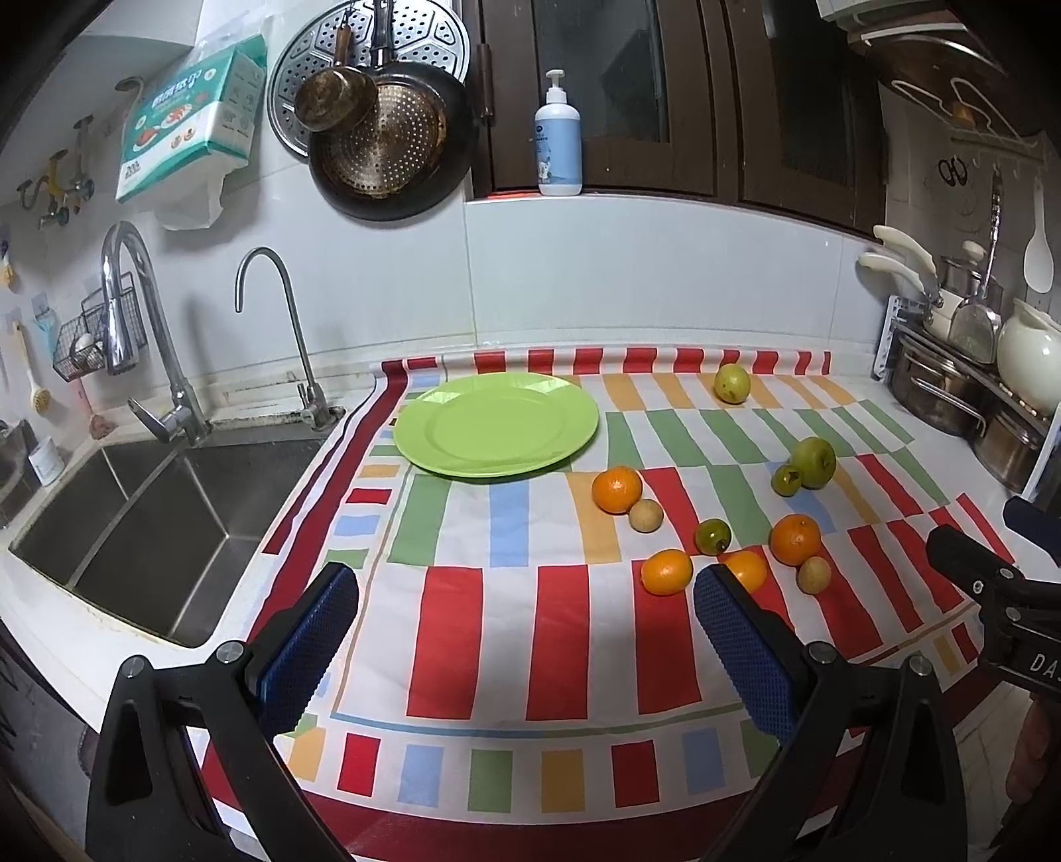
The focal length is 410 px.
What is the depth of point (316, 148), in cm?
35.8
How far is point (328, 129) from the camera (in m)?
0.335
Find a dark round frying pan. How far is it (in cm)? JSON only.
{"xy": [388, 169], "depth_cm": 38.6}
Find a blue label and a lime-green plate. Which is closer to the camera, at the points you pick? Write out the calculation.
Blue label: at (558, 138), depth ≈ 40.8 cm
Lime-green plate: at (510, 423), depth ≈ 45.2 cm
Comparison: 40.8 < 45.2
Answer: blue label
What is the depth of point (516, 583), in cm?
27.4
